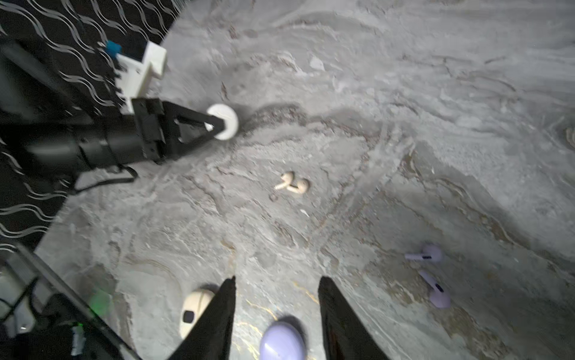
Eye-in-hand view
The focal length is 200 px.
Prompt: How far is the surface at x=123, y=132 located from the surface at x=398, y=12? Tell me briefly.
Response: Somewhere around 44.5 cm.

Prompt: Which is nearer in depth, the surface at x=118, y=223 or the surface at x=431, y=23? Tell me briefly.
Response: Closer: the surface at x=431, y=23

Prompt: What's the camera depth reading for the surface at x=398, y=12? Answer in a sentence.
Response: The camera is 33.7 cm from the surface at x=398, y=12.

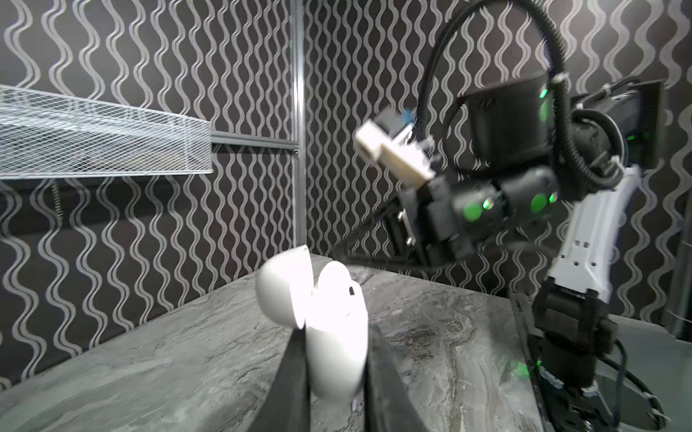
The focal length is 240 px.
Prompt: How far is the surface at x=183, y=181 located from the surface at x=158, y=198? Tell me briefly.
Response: Somewhere around 7.1 cm.

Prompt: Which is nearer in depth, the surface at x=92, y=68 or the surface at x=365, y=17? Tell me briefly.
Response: Closer: the surface at x=92, y=68

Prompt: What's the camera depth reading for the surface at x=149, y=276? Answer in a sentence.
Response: The camera is 56.4 cm from the surface at x=149, y=276.

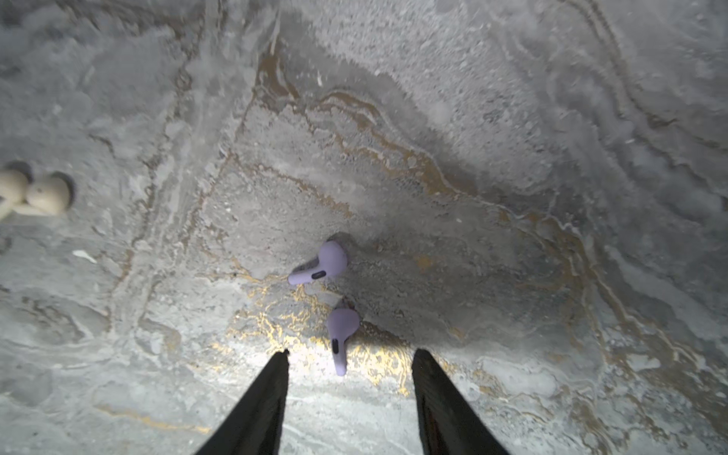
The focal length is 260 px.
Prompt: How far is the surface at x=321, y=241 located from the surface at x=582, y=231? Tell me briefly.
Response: Somewhere around 13.7 cm.

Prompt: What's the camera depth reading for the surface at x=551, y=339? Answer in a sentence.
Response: The camera is 13.2 cm from the surface at x=551, y=339.

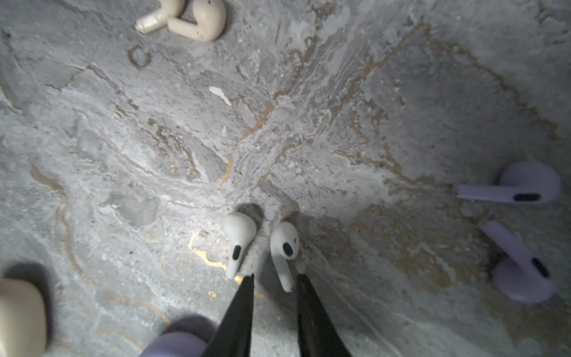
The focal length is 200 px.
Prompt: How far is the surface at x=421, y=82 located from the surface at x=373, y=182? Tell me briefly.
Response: Somewhere around 4.7 cm.

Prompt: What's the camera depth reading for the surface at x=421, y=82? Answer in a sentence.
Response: The camera is 9.1 cm from the surface at x=421, y=82.

